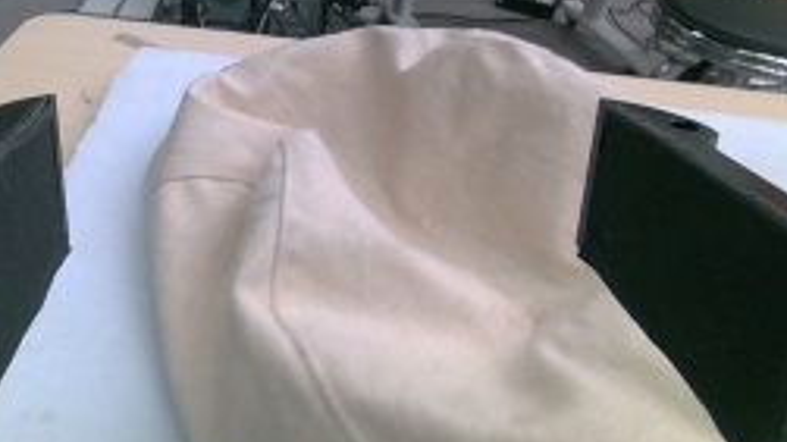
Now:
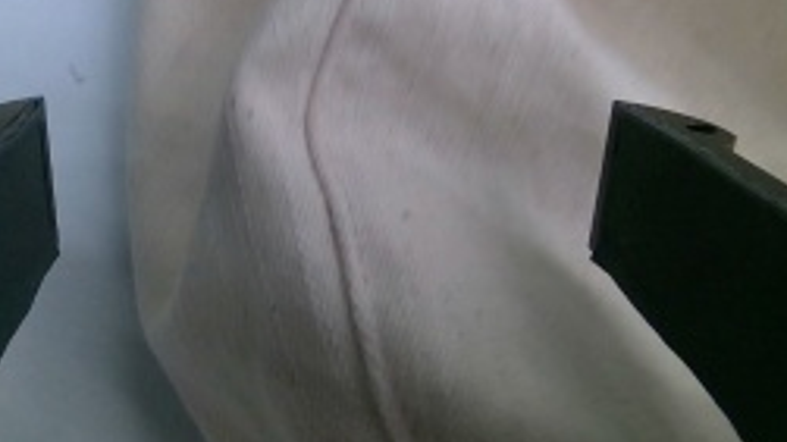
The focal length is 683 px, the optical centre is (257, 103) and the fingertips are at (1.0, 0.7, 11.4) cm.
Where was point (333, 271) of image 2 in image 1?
[301, 364]
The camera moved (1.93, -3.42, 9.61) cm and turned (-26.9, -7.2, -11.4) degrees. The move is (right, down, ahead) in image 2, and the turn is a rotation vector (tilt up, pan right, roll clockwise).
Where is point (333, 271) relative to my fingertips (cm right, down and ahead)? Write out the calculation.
Match in image 1: (301, 364)
Lens distortion: small
With the camera's turn undone = (301, 364) rotated by (26.9, 7.2, 11.4) degrees = (365, 46)
Shift in y = 46 − 271 = -225 px
Pixels from centre = 46 − 103 = -57 px
Depth = (focal length × move down − pixels from centre × move ahead) / shift = (683 × (-3.42) − (-57) × 9.61) / (-225) = (-2335.86 − (-547.77)) / (-225) = -1788.09 / (-225) = 7.9 cm
Right of the camera = (x − centre x) × depth / focal length = (333 − 257) × 7.9 / 683 = 0.9 cm
Down from the camera = (y − centre y) × depth / focal length = (271 − 103) × 7.9 / 683 = 1.9 cm
Offset = (right, down, depth) − fingertips = (0.9, 1.9, 7.9) − (1.0, 0.7, 11.4) = (-0.1, 1.2, -3.5) cm
Is that point where the fingertips would close? maybe
